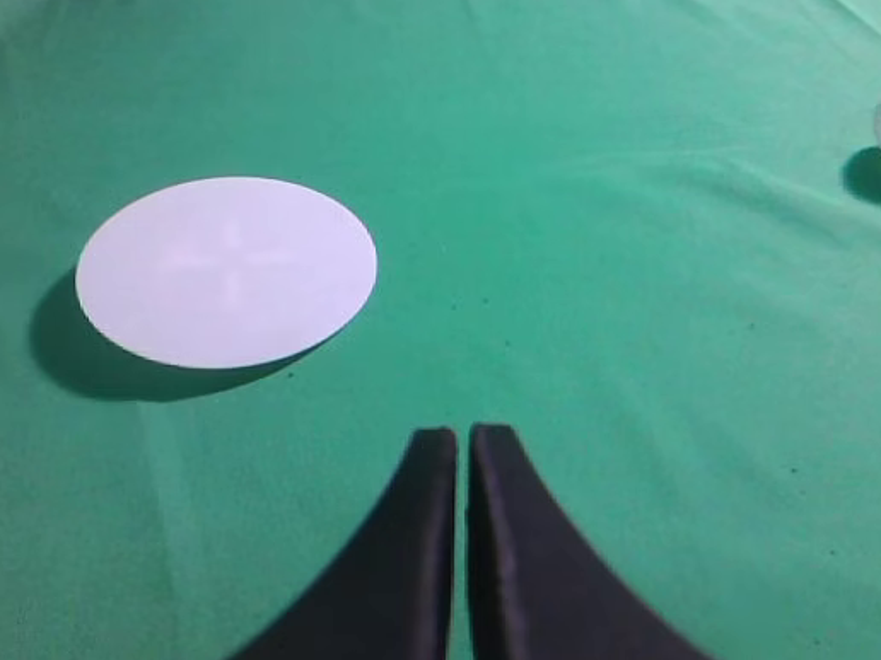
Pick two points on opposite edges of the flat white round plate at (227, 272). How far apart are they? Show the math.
Physical span ≈ 12.0 cm
Edges: (75, 273), (376, 273)
Apparent span = 376 - 75 = 301 px
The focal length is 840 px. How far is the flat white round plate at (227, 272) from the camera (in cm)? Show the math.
Distance = focal length * physical span / apparent span = 840 * 12.0 / 301 = 33.5 cm
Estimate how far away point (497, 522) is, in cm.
9.0
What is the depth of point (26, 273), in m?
0.36
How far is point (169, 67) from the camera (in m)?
0.52
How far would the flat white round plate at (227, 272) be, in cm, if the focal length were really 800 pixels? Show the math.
Distance = focal length * physical span / apparent span = 800 * 12.0 / 301 = 31.9 cm
